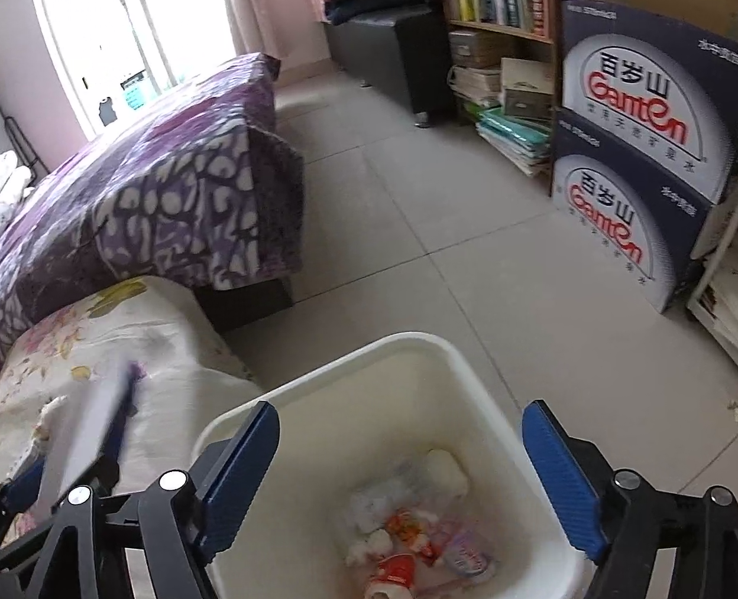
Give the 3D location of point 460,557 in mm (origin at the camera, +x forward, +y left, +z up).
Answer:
(314, -93, -281)

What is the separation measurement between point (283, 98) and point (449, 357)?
81.23 inches

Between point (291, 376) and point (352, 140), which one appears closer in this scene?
point (291, 376)

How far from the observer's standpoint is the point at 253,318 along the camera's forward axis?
2.274ft

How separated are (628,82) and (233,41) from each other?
2230 millimetres

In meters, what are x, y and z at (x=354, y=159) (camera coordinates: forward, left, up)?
(1.059, 0.050, 0.428)

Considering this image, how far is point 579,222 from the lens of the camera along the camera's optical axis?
2.136 feet

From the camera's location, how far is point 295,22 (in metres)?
1.790

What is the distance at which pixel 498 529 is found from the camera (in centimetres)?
31.3

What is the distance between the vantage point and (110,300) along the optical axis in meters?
0.430

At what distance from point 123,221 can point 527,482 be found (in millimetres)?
593

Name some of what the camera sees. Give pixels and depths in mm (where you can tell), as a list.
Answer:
- box (90, 429)
- bin (391, 341): 270 mm

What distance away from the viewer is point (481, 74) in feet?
2.619

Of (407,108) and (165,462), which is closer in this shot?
(165,462)

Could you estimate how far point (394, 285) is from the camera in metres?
0.678

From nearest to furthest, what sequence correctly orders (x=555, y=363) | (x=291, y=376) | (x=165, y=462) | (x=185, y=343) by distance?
(x=165, y=462), (x=185, y=343), (x=555, y=363), (x=291, y=376)

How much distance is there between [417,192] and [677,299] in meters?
0.634

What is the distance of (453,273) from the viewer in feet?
2.171
